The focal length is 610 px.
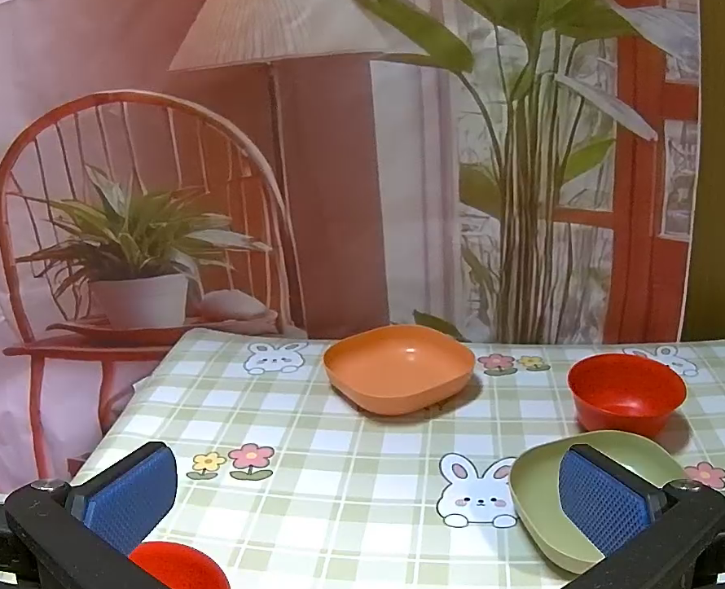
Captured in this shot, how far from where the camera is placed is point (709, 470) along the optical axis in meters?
0.449

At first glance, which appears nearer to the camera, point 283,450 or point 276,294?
point 283,450

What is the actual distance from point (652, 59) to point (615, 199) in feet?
0.554

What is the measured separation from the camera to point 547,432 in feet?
1.742

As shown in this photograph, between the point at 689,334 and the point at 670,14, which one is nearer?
the point at 670,14

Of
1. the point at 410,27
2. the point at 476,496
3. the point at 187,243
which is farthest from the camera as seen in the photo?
the point at 187,243

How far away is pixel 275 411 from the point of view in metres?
0.592

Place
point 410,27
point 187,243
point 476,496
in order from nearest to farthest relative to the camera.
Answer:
point 476,496 → point 410,27 → point 187,243

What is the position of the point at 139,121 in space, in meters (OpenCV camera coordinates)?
(-0.256, -0.199, 0.643)

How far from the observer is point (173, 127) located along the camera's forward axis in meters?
0.649

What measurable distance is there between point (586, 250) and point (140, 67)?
1.825 ft

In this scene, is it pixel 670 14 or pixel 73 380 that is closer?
pixel 670 14

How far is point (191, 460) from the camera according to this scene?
1.707 ft

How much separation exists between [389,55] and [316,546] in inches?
18.98

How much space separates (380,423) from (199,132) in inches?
14.80

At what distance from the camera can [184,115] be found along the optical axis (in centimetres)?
64.2

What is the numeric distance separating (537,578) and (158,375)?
0.476 meters

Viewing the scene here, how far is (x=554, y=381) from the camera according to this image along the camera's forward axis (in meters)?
0.612

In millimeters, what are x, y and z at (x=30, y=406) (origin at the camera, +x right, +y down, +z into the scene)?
(-499, 167, 802)

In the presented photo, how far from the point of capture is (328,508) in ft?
1.509

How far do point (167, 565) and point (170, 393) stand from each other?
0.991 ft

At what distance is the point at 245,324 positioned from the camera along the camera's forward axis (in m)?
0.791

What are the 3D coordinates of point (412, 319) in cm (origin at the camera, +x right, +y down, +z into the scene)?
(6.3, 3.2, 76.7)
